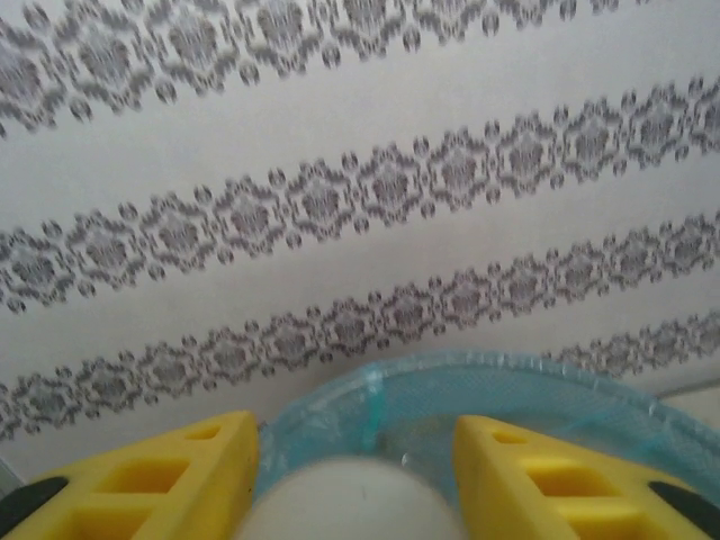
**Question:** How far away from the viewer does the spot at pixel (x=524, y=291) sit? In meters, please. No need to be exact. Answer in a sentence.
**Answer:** As far as I can tell, the spot at pixel (x=524, y=291) is 0.45 metres from the camera.

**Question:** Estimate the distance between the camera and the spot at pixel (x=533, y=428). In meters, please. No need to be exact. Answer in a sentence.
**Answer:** In camera coordinates, the spot at pixel (x=533, y=428) has a depth of 0.26 metres.

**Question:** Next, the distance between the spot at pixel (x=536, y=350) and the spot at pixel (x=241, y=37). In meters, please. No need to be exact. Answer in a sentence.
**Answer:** The vector from the spot at pixel (x=536, y=350) to the spot at pixel (x=241, y=37) has a length of 0.42 metres.

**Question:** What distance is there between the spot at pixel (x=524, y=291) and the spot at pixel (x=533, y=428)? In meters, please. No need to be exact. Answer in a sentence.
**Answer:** Measured in 3D, the distance from the spot at pixel (x=524, y=291) to the spot at pixel (x=533, y=428) is 0.21 metres.

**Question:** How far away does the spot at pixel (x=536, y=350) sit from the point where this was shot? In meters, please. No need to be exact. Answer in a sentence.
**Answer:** From the viewpoint of this photo, the spot at pixel (x=536, y=350) is 0.49 metres away.

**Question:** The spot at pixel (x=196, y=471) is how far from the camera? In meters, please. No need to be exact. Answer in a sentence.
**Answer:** The photo places the spot at pixel (x=196, y=471) at a depth of 0.07 metres.

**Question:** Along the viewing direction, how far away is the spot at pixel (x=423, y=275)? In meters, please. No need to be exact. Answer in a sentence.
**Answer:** The camera depth at the spot at pixel (x=423, y=275) is 0.42 metres.

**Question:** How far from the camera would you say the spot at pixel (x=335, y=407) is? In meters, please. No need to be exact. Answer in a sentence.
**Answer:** The z-distance from the camera to the spot at pixel (x=335, y=407) is 0.27 metres.

